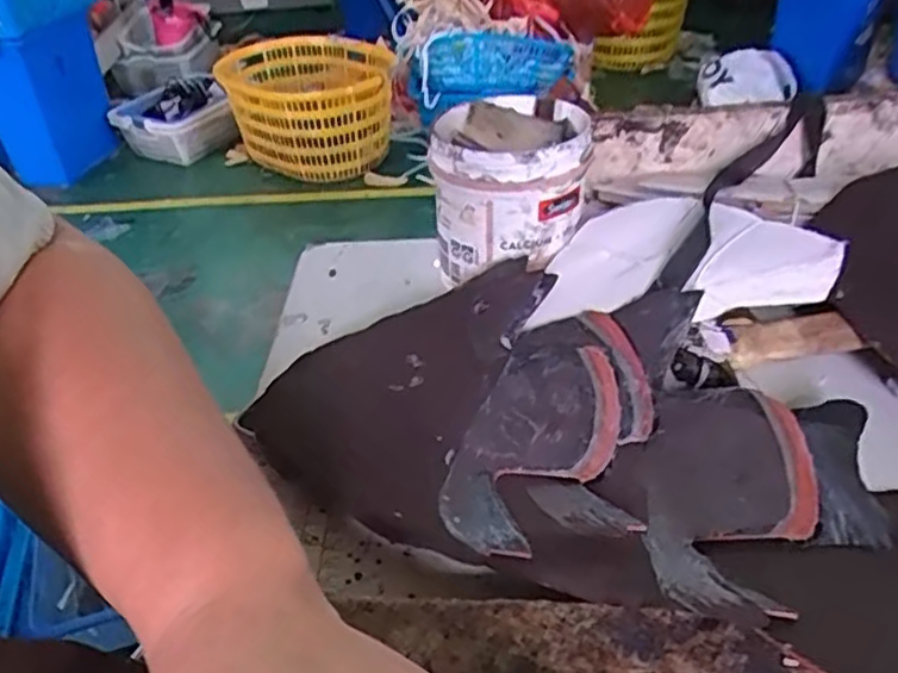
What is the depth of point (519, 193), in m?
0.440
